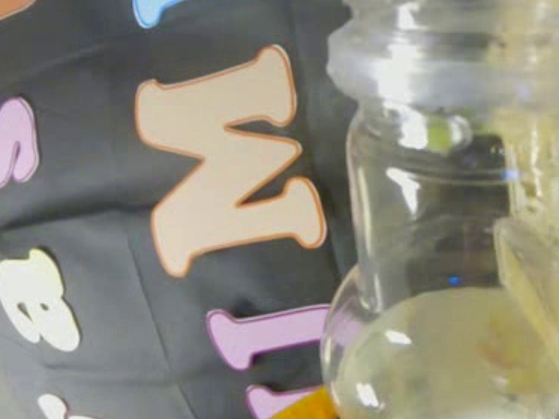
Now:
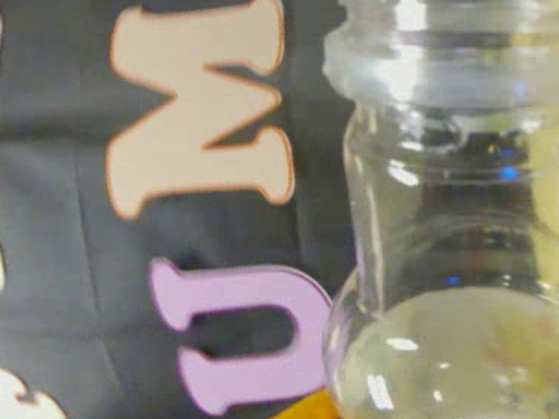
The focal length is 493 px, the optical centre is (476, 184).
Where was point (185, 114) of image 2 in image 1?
[216, 175]
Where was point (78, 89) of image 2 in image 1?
[114, 162]
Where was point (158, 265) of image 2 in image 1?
[214, 314]
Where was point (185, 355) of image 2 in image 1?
[252, 391]
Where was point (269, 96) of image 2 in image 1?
[290, 148]
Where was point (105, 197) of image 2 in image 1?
[156, 259]
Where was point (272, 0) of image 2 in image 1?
[277, 52]
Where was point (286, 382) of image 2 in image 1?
hidden
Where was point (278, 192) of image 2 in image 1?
[312, 237]
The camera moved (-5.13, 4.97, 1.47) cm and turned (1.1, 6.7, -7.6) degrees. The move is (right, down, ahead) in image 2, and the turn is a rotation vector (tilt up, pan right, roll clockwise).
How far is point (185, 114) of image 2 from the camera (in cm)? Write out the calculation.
Same point in image 1: (216, 175)
Lens distortion: too large to triangulate
Depth by eye ≈ 62.2 cm
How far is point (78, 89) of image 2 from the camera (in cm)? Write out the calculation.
Same point in image 1: (114, 162)
Lens distortion: too large to triangulate
Depth by eye ≈ 58.2 cm
